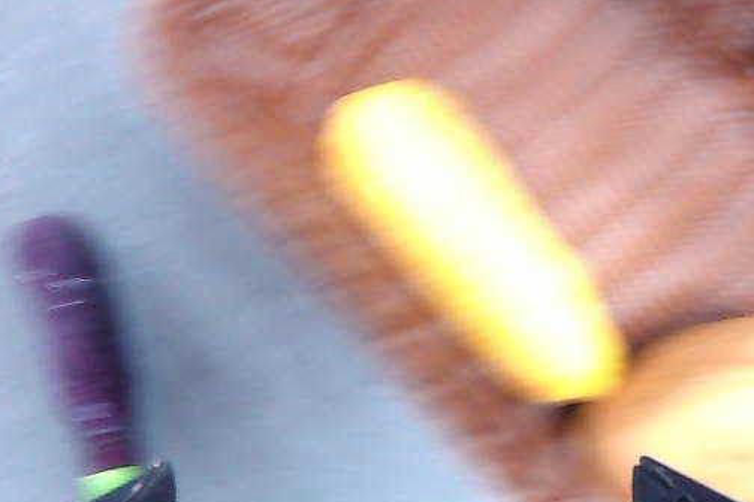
The off-center distance of the purple vegetable from the gripper centerline is 16.1 cm left.
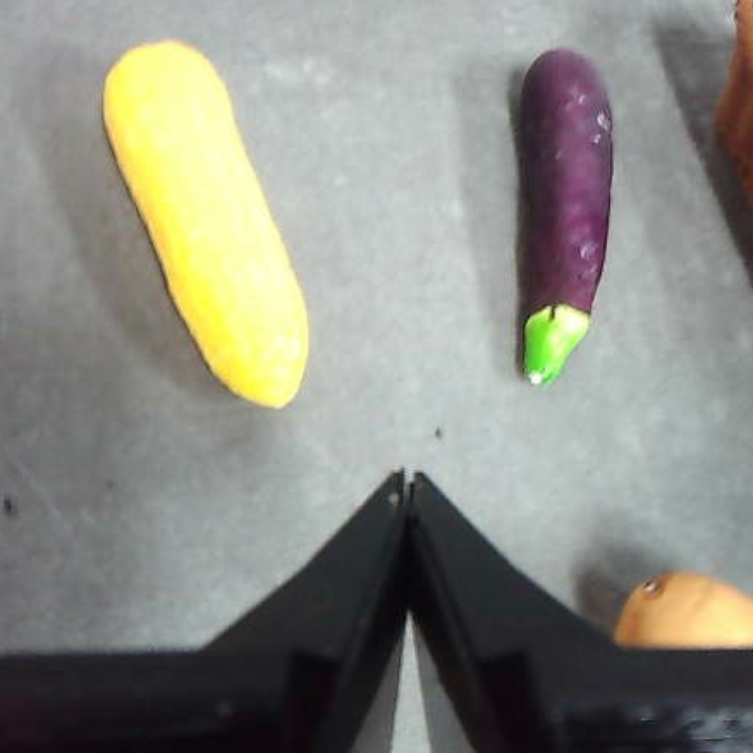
The off-center distance of the yellow vegetable from the gripper centerline is 6.7 cm left.
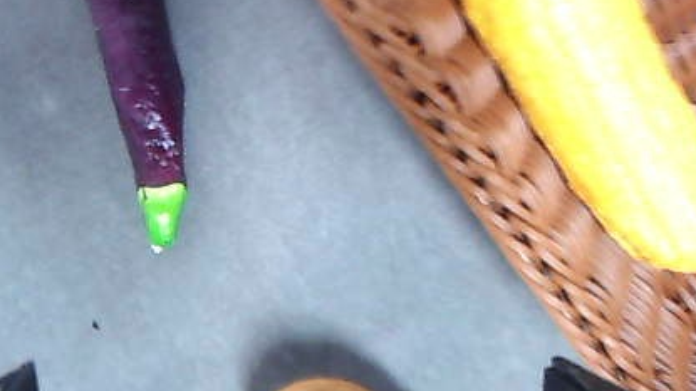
The off-center distance of the yellow ridged vegetable from the gripper centerline is 10.1 cm right.
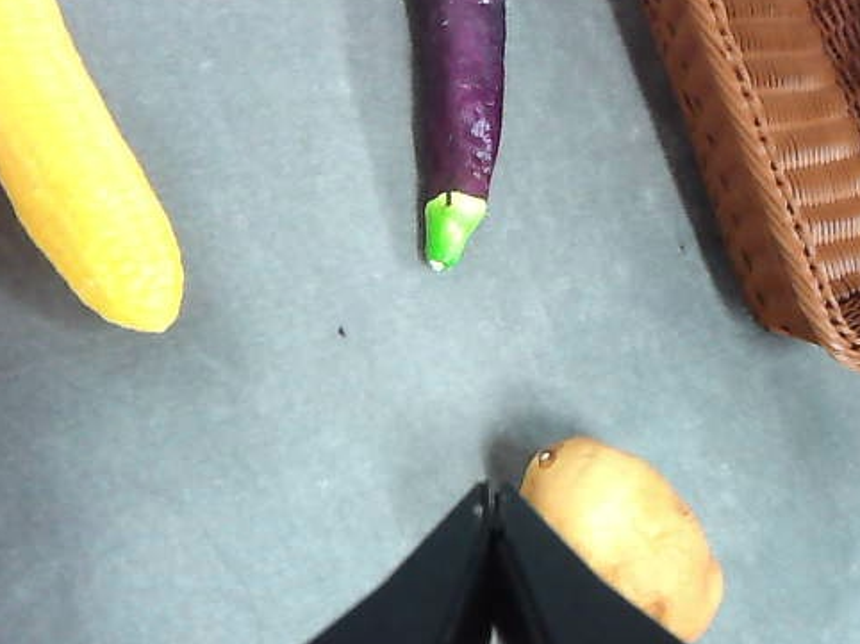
The off-center distance of the potato at pixel (628, 534) from the gripper centerline is 4.9 cm right.
